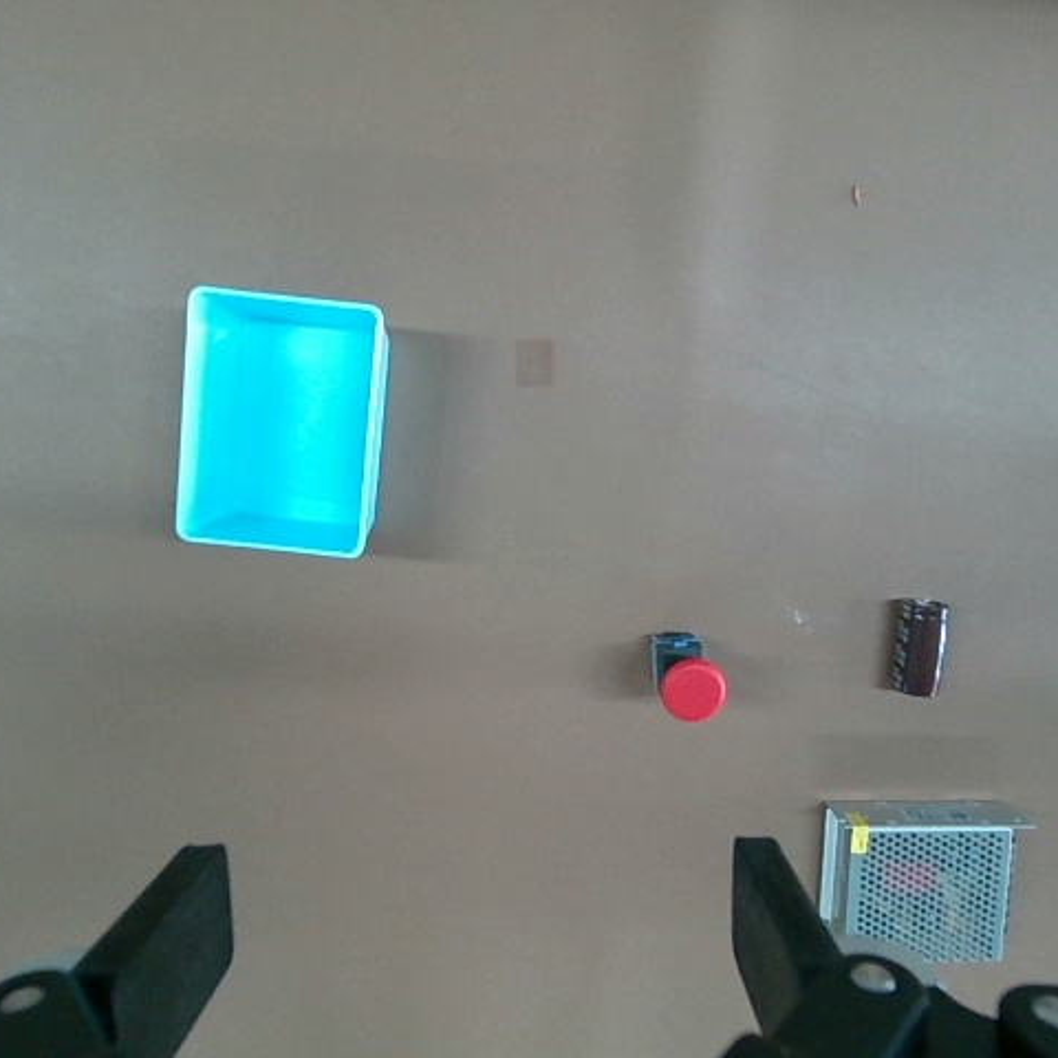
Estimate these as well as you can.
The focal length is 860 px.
sensor-to-red button @ 693,684 distance ... 50.1 cm.
the red button @ 693,684 aperture needed ... 3.9 cm.
